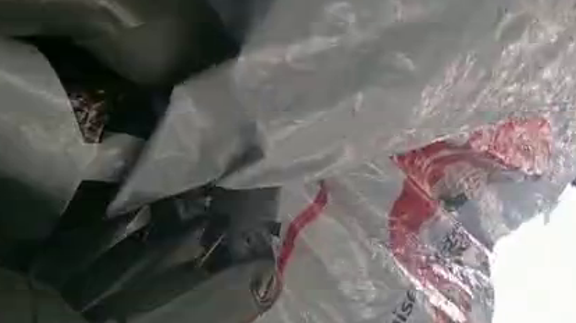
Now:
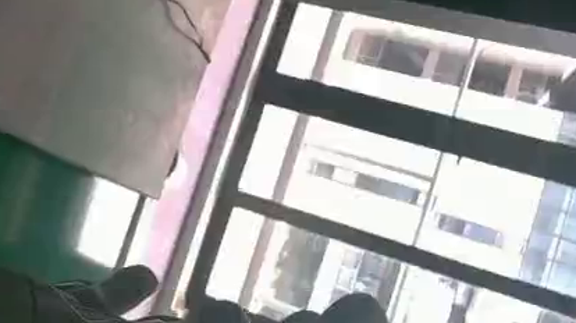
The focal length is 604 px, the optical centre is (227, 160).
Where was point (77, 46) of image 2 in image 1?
out of view
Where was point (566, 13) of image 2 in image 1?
out of view
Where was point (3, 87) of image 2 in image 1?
out of view
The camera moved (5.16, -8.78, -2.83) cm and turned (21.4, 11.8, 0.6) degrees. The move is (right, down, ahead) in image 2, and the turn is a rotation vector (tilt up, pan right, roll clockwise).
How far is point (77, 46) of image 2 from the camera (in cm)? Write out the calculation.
In image 1: out of view, so can't triangulate
Estimated depth ≈ 47.3 cm
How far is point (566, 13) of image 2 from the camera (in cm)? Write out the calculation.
In image 1: out of view, so can't triangulate
Estimated depth ≈ 32.1 cm
